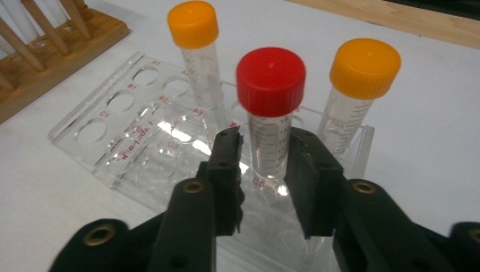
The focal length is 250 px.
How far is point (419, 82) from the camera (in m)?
0.235
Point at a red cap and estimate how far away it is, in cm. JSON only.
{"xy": [271, 68], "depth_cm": 6.6}
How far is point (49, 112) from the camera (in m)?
0.238
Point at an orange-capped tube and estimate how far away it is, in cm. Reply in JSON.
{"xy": [367, 62], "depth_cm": 8.0}
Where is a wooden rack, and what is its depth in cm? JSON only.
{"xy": [35, 68], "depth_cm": 24.4}
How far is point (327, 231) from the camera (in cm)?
7.8
